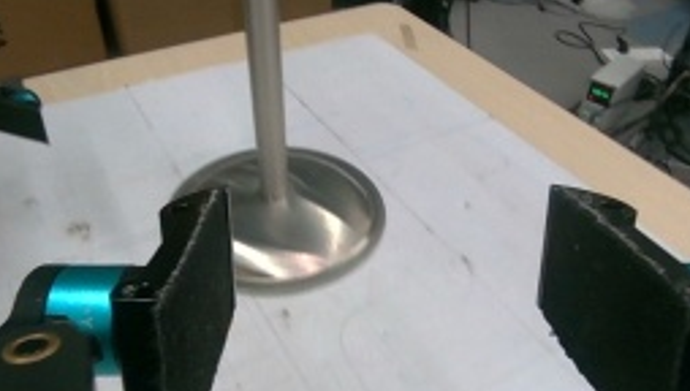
Query: What's the camera's distance to the spot at <675, 240>? Report lengths in millimetres.
Result: 424 millimeters
Query: Say whether the spot at <585, 332> is located less than 50 millimeters from the camera that shot this.
Result: no
Query: How far is the spot at <536, 134> located from the spot at <675, 240>? Report lengths in millimetres.
Result: 148 millimeters
Query: From the camera's point of view, which is nearer: the spot at <275, 74> or the spot at <677, 175>?
Result: the spot at <275, 74>
Query: Is it the spot at <536, 134> or the spot at <653, 319> that's closer to the camera?
Result: the spot at <653, 319>
Query: how far away is the spot at <63, 240> from the camera in this shot
Report lengths in millimetres.
Result: 379 millimeters
